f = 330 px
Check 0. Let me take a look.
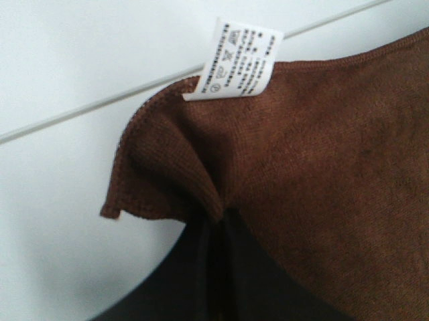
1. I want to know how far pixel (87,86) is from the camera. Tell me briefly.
About 0.205 meters from the camera.
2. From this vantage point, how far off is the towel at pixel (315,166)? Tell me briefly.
It's about 0.188 meters away.
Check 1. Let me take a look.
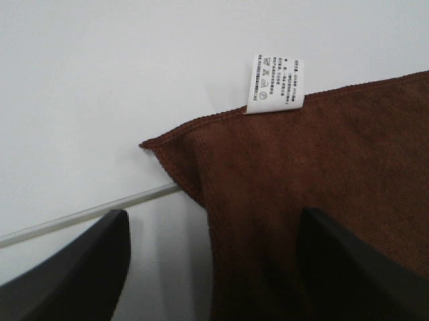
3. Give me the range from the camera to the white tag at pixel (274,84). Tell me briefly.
About 0.162 meters.
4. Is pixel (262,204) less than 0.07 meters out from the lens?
Nope
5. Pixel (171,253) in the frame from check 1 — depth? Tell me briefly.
Roughly 0.131 meters.
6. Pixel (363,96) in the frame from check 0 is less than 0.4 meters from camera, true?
Yep
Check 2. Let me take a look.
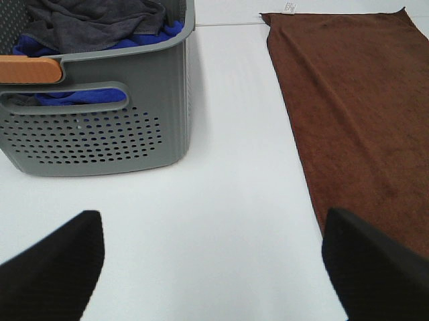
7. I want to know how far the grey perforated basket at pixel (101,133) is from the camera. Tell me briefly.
It's roughly 0.369 meters from the lens.
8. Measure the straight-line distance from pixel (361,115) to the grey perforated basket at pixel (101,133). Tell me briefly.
That's roughly 0.390 meters.
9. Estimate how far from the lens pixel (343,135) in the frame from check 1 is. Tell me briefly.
Around 0.160 meters.
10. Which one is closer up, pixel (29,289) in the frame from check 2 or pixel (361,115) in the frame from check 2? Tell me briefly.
It looks like pixel (29,289) in the frame from check 2 is nearer.
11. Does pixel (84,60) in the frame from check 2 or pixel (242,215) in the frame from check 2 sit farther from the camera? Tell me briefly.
Pixel (242,215) in the frame from check 2 is the more distant one.
